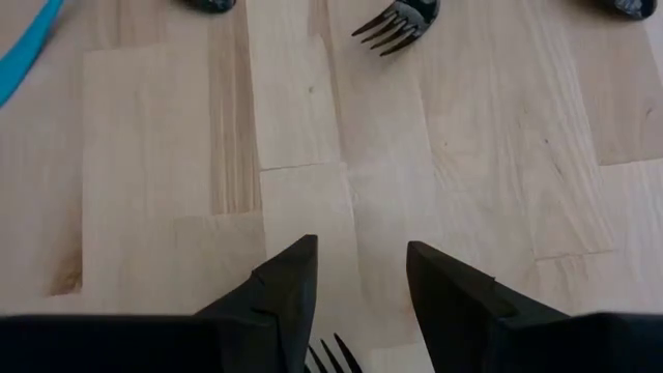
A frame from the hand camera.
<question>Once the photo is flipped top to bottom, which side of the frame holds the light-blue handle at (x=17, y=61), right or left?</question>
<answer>left</answer>
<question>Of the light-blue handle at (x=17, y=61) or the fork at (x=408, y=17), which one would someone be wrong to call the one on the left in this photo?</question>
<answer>the fork</answer>
